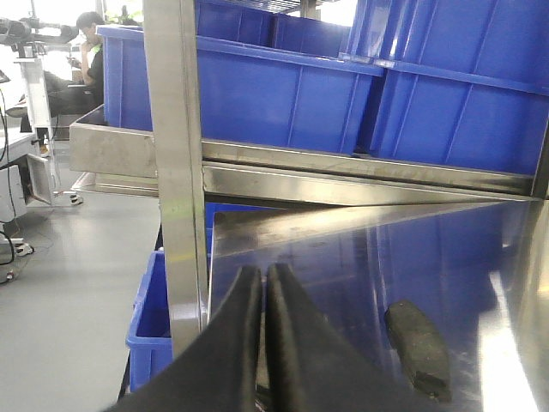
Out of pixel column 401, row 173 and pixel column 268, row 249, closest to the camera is pixel column 268, row 249.
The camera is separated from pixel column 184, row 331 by 68.5 cm.
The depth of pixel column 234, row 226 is 59.1 cm.
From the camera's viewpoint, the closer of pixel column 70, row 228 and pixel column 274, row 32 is pixel column 274, row 32.
